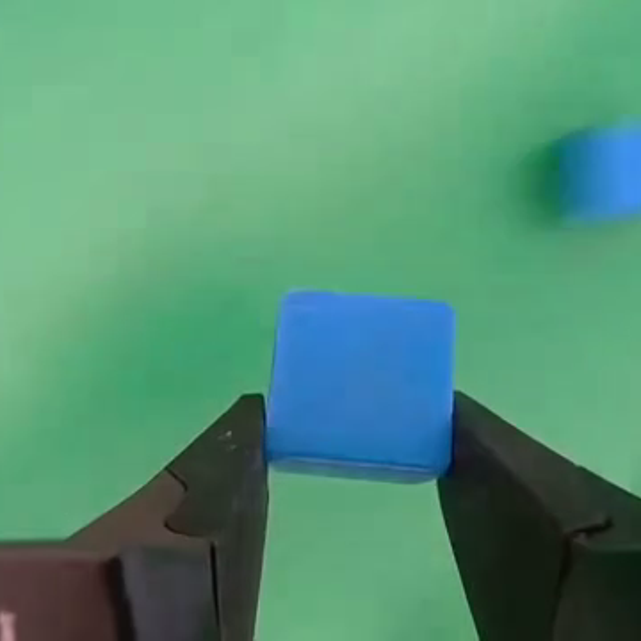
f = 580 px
To reach the small blue cube at (622, 161), the blue block at (362, 392) would have to move horizontally in the image, toward the right.
Pushing the small blue cube at (622, 161) to the blue block at (362, 392) moves it, in depth from the camera, closer
Sliding the blue block at (362, 392) over to the small blue cube at (622, 161) would move it in the image in this vertical direction: up.
